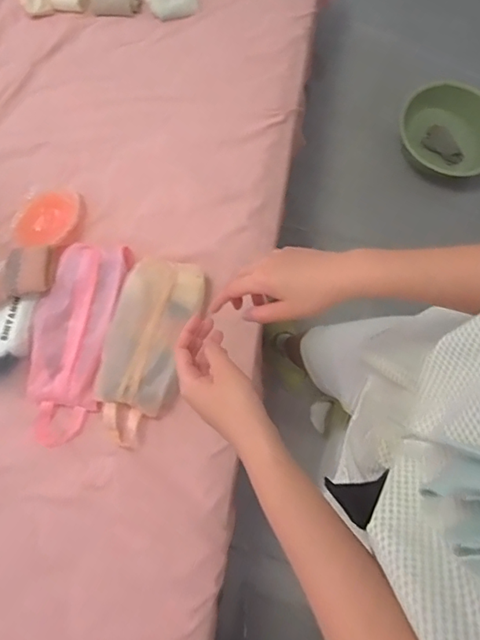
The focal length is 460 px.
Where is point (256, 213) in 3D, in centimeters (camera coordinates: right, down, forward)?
(3.3, -21.9, 85.3)

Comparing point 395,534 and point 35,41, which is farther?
point 35,41

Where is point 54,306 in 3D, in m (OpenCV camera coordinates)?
(-0.296, -0.045, 0.772)

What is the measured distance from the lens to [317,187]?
4.759 feet

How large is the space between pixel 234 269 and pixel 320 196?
0.74 meters

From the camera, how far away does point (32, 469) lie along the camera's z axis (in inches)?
32.90

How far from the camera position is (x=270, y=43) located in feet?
2.81

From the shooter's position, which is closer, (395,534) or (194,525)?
(395,534)

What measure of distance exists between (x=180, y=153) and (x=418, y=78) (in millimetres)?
1032

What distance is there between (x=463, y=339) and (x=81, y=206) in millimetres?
670

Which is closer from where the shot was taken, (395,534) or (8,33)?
(395,534)

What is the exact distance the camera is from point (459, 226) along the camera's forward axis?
1.46 metres

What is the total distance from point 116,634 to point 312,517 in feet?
1.76

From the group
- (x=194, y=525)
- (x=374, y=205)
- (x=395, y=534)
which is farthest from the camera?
(x=374, y=205)

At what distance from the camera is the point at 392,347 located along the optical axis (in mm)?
574

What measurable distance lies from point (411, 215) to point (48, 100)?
113.9cm

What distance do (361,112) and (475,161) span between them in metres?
0.39

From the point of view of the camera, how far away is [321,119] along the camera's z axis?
1413 millimetres

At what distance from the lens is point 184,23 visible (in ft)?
2.74

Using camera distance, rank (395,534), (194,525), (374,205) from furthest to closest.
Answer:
(374,205) → (194,525) → (395,534)

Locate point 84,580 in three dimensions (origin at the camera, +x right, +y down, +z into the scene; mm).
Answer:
(-225, 330, 831)

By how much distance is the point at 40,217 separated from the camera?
824 mm

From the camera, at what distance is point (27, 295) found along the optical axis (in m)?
0.77
